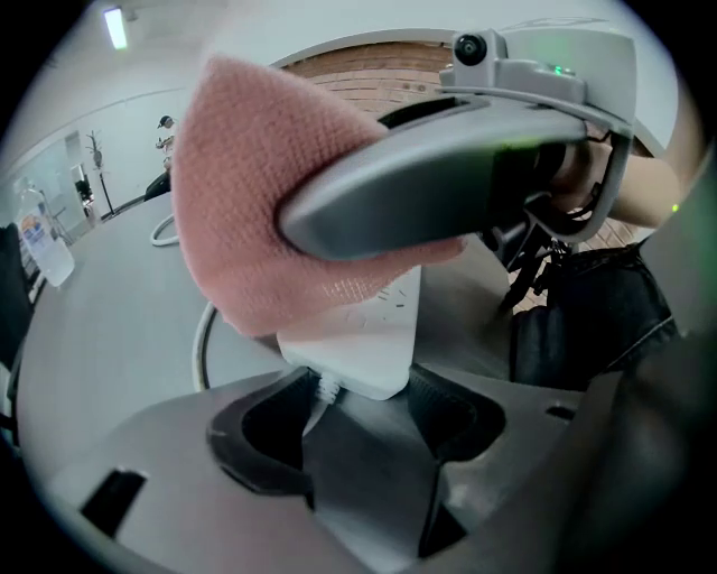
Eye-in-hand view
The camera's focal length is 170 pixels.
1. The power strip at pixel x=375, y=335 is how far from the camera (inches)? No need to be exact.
4 inches.
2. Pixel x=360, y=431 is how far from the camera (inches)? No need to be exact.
3 inches.
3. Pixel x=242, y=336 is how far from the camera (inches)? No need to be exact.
4 inches.
